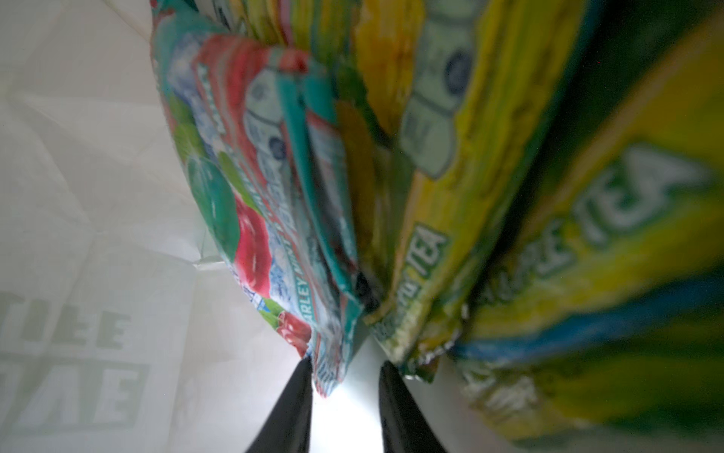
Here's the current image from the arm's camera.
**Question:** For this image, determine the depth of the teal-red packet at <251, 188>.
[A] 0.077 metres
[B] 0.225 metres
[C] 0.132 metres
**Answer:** [A] 0.077 metres

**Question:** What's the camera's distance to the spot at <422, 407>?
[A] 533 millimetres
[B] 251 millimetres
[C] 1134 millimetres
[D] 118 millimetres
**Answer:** [D] 118 millimetres

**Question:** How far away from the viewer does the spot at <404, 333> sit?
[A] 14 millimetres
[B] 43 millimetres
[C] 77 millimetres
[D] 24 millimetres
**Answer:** [C] 77 millimetres

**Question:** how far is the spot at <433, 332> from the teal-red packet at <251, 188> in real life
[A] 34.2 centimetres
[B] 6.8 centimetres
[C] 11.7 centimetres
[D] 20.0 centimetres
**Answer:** [B] 6.8 centimetres

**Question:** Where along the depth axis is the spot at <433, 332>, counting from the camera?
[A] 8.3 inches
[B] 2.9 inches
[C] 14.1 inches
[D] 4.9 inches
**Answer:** [B] 2.9 inches

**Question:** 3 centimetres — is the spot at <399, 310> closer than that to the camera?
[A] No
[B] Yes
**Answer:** [A] No

